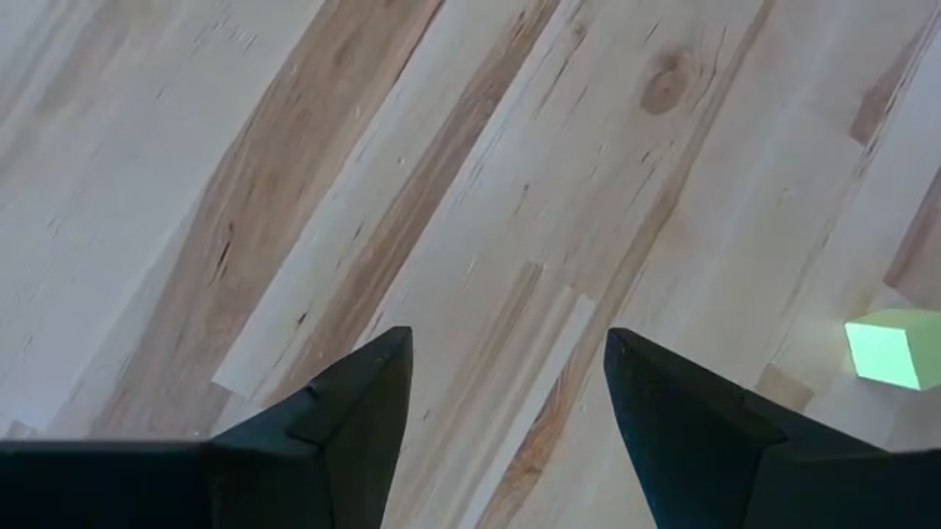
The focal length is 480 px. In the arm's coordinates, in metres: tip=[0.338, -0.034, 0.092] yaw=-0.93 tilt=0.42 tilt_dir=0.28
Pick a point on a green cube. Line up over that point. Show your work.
Green cube: at (893, 337)
Where the gripper would land: (460, 322)
Gap right in the picture ≈ 0.203 m
Gap up in the picture ≈ -0.009 m
Picture right, in the arm's axes = (cos(yaw), sin(yaw)) = (cos(-0.93), sin(-0.93)) = (0.598, -0.802)
Picture up, in the arm's axes = (-sin(yaw), cos(yaw)) = (0.802, 0.598)
Move = gap right × picture right + gap up × picture up = 0.203 × (0.598, -0.802) + (-0.009) × (0.802, 0.598) = (0.114, -0.168) m
New position = tip + move = (0.338, -0.034) + (0.114, -0.168) = (0.452, -0.202) m
Distance to move = √(0.114² + (-0.168)²) = 0.203 m
Lined up already (within 0.02 m)? 0.203 ≥ 0.02, so no
